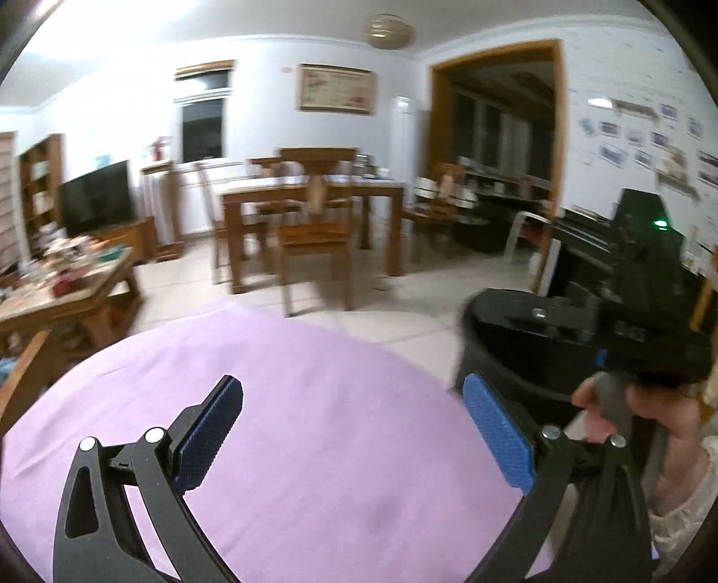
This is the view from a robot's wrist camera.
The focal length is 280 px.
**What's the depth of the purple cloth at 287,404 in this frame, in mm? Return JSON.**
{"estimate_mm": 250}

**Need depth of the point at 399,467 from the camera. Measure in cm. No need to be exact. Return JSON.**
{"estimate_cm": 19}

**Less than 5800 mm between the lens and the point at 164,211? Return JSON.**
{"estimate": true}

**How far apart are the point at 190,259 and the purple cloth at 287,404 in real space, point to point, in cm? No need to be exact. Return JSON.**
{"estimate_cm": 295}

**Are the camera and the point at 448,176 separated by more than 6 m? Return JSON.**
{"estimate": false}

